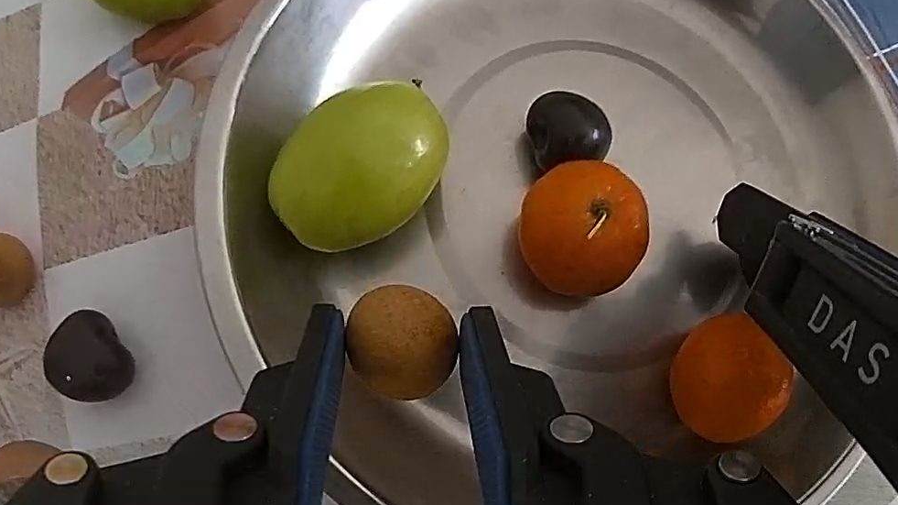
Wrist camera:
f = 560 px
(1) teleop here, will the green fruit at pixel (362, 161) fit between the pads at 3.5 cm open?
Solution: No
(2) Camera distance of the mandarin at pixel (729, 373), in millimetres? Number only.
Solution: 122
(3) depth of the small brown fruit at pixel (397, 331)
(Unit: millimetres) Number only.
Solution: 115
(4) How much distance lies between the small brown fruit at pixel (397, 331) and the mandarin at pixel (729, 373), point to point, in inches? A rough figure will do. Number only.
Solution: 4
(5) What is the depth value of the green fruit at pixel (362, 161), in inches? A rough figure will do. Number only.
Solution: 6
